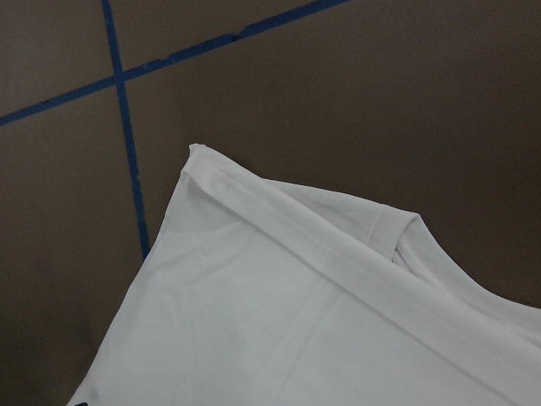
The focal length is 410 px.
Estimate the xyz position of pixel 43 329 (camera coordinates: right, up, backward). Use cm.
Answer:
(-23.3, -13.0, -42.3)

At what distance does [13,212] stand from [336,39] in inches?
14.74

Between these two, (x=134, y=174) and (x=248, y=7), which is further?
(x=134, y=174)

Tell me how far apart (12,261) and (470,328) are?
1.457 feet

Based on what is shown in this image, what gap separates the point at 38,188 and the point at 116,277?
13.2cm

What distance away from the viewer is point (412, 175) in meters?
0.322

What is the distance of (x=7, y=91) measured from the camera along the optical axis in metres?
0.451

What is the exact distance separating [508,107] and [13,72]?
0.487 metres

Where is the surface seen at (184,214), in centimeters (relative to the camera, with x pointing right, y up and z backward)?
(-7.9, -1.0, -37.4)

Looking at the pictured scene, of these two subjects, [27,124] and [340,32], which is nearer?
[340,32]

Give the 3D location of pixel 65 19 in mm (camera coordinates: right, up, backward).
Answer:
(-216, 193, -431)

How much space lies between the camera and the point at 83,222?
0.412 meters

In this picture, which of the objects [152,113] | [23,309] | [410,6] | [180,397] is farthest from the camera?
[23,309]

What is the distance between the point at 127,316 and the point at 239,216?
14.6 cm

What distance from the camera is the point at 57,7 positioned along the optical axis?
0.435m

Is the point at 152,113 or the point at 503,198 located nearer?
the point at 503,198

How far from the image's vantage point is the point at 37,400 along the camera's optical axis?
16.55 inches

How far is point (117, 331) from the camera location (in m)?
0.388

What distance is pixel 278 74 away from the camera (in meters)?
0.356

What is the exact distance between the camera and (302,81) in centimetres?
35.0

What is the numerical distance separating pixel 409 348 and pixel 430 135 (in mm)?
166

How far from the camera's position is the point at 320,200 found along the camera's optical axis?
33.9 cm

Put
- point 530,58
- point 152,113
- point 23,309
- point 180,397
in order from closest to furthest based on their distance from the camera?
point 530,58
point 180,397
point 152,113
point 23,309
